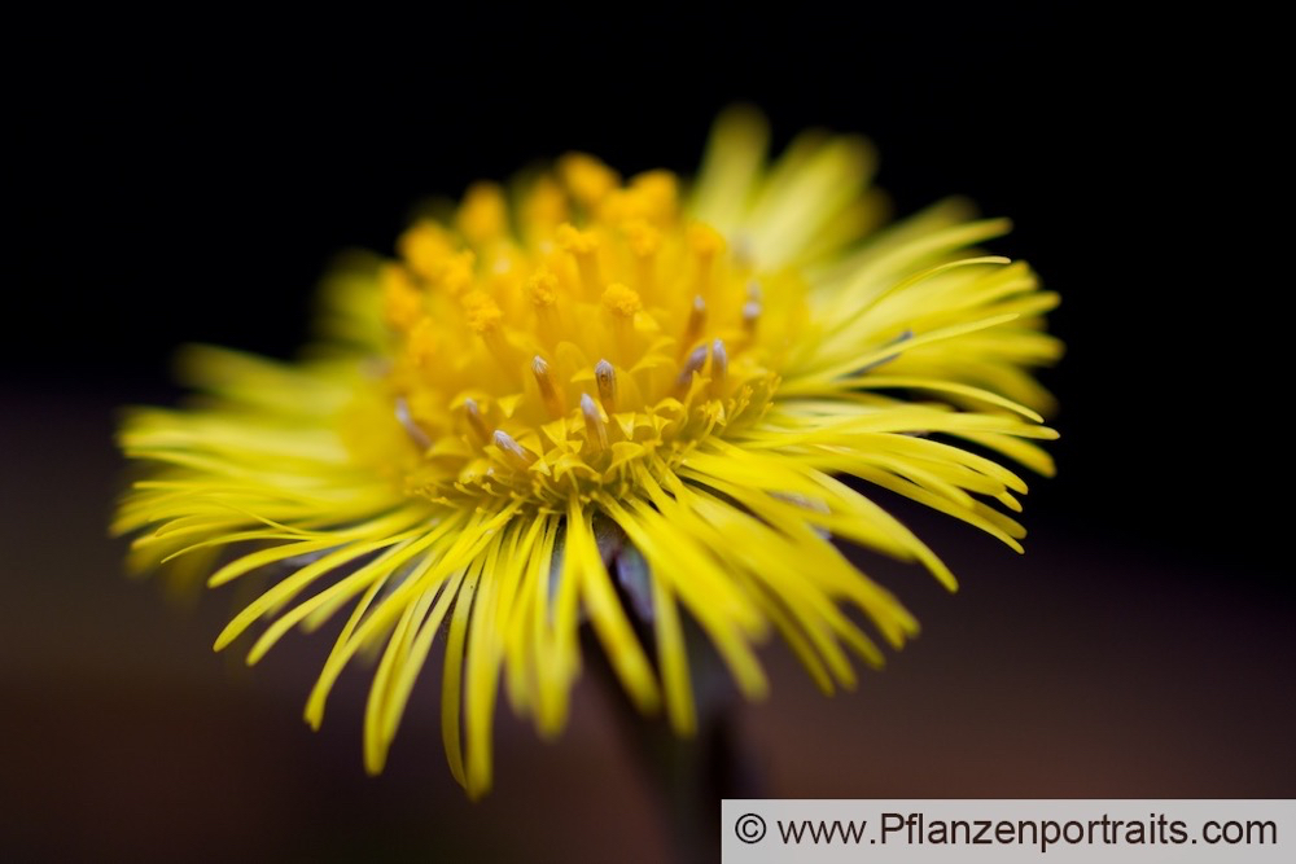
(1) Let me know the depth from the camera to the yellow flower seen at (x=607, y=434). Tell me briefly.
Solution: About 0.041 m from the camera.
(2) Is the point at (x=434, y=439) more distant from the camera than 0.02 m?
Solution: yes
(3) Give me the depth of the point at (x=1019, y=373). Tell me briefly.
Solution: Close to 0.047 m.
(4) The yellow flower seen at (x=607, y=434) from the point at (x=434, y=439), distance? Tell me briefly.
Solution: Best guess: 0.006 m.
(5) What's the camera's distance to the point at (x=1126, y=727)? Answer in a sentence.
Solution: The point at (x=1126, y=727) sits about 0.055 m away.
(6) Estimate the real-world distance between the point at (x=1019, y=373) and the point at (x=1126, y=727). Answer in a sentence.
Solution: It comes to 0.015 m.
